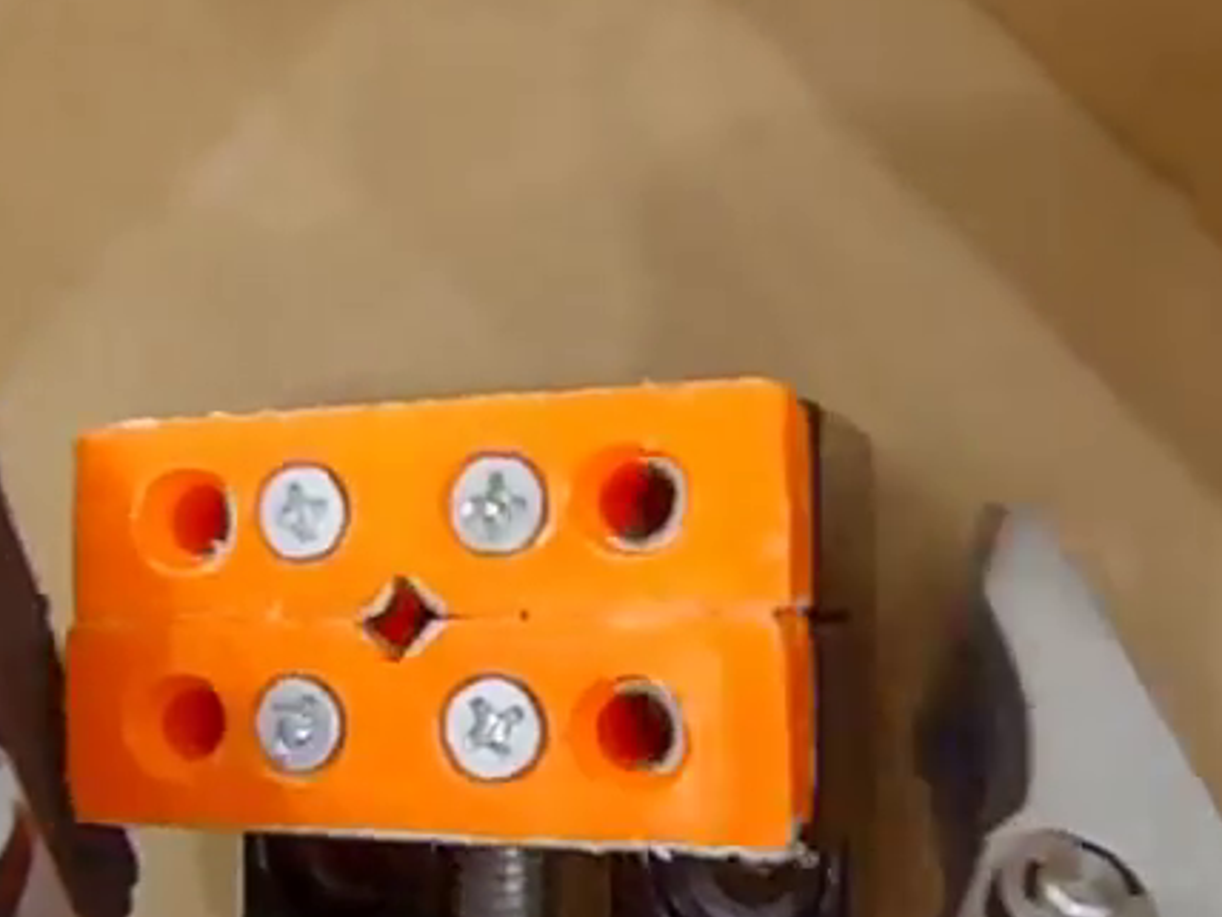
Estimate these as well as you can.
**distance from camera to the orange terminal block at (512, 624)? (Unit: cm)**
10 centimeters

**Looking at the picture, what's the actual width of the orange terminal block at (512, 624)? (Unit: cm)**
3 centimeters

